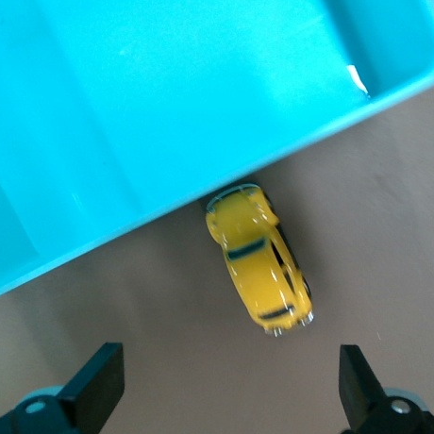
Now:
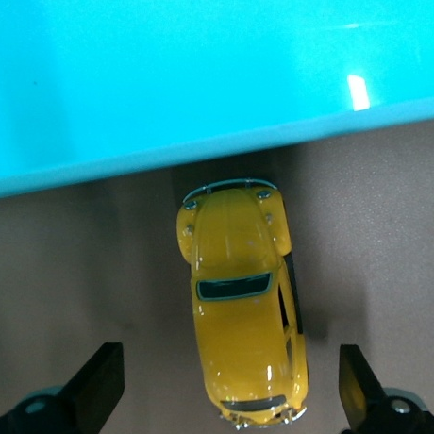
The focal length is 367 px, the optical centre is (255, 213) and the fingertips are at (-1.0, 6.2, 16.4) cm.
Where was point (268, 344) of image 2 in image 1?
[274, 276]
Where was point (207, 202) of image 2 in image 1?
[220, 205]
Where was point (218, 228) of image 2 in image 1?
[230, 219]
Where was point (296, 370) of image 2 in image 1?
[297, 288]
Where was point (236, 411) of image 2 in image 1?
[270, 322]
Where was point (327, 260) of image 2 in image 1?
[304, 220]
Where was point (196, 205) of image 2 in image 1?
[214, 209]
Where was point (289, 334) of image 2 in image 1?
[285, 268]
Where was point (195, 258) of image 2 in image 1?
[223, 241]
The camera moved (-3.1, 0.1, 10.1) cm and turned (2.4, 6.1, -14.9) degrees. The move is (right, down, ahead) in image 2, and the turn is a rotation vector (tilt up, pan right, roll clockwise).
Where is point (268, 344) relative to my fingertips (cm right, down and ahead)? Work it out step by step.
Same point in image 1: (274, 276)
Lens distortion: small
Corrected for the turn = (274, 276) rotated by (-2.4, -6.1, 14.9) degrees = (216, 290)
Parallax in y = 290 - 344 = -54 px
Pixels from centre = 290 - 213 = 77 px
Depth = (focal length · move down - pixels from centre · move ahead) / parallax = (367 · 0.1 - 77 · 10.1) / (-54) = (36.7 - 777.7) / (-54) = -741 / (-54) = 13.7 cm
Right of the camera = (x - centre x) · depth / focal length = (268 - 255) · 13.7 / 367 = 0.5 cm
Down from the camera = (y - centre y) · depth / focal length = (344 - 213) · 13.7 / 367 = 4.9 cm
Offset = (right, down, depth) - fingertips = (0.5, 4.9, 13.7) - (-1.0, 6.2, 16.4) = (1.5, -1.3, -2.7) cm
Would closing now pinch that exact spot? maybe
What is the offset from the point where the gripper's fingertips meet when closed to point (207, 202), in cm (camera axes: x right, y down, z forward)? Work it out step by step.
Same point in image 1: (220, 205)
Lens distortion: small
Corrected for the turn = (220, 205) rotated by (-2.4, -6.1, 14.9) degrees = (182, 206)
Parallax in x = 182 - 207 = -25 px
Pixels from centre = 182 - 255 = -73 px
Depth = (focal length · move right - pixels from centre · move ahead) / parallax = (367 · (-3.1) - (-73) · 10.1) / (-25) = (-1137.7 - (-737.3)) / (-25) = -400.4 / (-25) = 16.0 cm
Right of the camera = (x - centre x) · depth / focal length = (207 - 255) · 16.0 / 367 = -2.1 cm
Down from the camera = (y - centre y) · depth / focal length = (202 - 213) · 16.0 / 367 = -0.5 cm
Offset = (right, down, depth) - fingertips = (-2.1, -0.5, 16.0) - (-1.0, 6.2, 16.4) = (-1.1, -6.7, -0.4) cm
Would closing now pinch that exact spot? no
